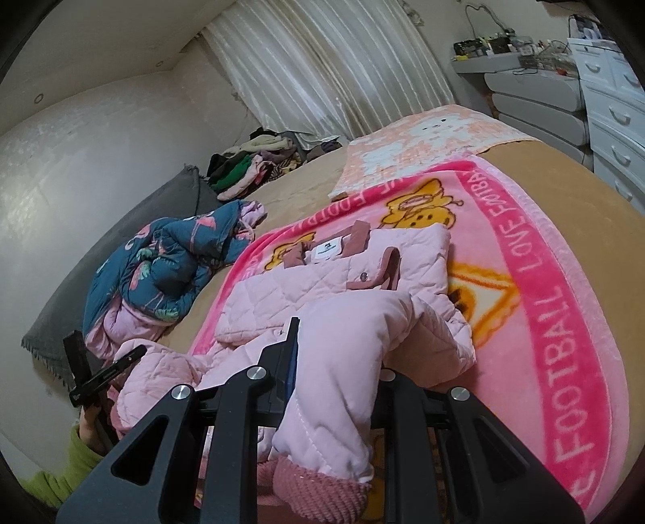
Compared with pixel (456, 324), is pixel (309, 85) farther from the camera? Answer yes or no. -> yes
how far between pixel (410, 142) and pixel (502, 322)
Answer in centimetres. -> distance from pixel (410, 142) to pixel (502, 322) is roughly 97.0 cm
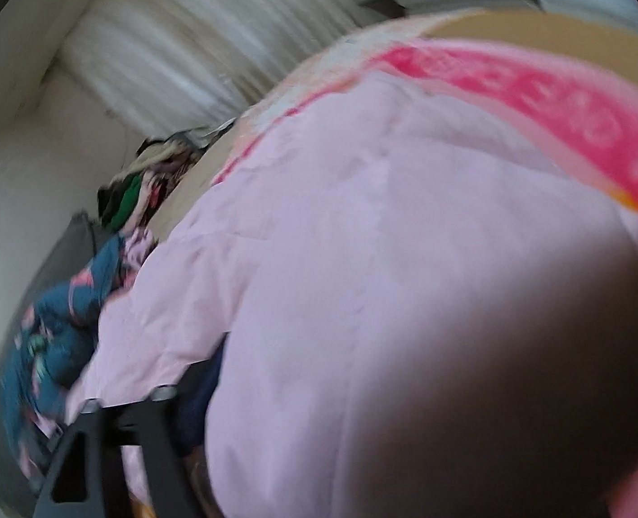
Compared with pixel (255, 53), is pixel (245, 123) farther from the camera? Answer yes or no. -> no
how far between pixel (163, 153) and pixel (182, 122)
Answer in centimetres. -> distance from pixel (163, 153) to pixel (182, 122) is roughly 49.4 cm
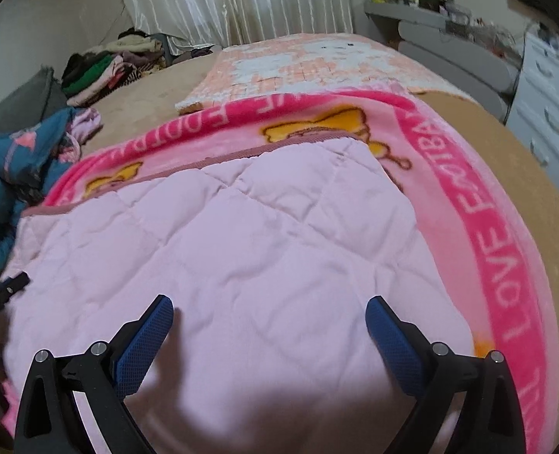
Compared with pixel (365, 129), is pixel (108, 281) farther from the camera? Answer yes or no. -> no
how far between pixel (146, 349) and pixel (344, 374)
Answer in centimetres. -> distance from pixel (146, 349) to pixel (344, 374) is roughly 8.7 cm
